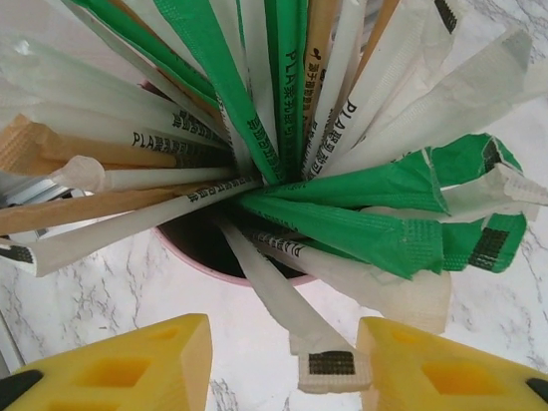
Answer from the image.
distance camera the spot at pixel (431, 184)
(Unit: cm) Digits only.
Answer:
8.6
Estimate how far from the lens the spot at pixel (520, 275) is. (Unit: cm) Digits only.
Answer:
28.5
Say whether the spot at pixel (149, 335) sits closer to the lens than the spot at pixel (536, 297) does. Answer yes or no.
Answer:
Yes.
